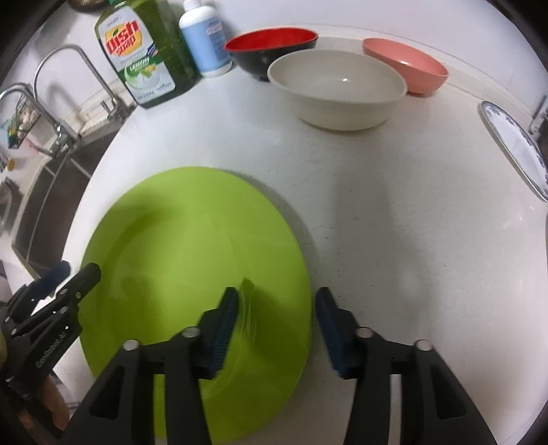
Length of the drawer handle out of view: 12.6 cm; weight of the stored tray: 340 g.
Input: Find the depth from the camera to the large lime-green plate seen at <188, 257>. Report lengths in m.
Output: 0.13 m
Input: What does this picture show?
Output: It shows a kitchen counter next to a sink, with a green plate, several bowls and bottles, and black gripper parts in the foreground.
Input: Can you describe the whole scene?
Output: A lime-green plate lies on a pale counter beside a metal sink and faucet, with black gripper fingers at the bottom of the view. Behind it are several bowls, a green bottle with a fruit-decorated label, and a white and blue bottle. A small pale plate sits near the right edge.
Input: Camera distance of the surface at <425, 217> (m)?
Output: 0.13 m
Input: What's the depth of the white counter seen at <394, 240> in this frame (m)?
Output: 0.13 m
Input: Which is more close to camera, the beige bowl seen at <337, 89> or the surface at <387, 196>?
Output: the surface at <387, 196>
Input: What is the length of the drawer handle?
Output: 12.6 cm
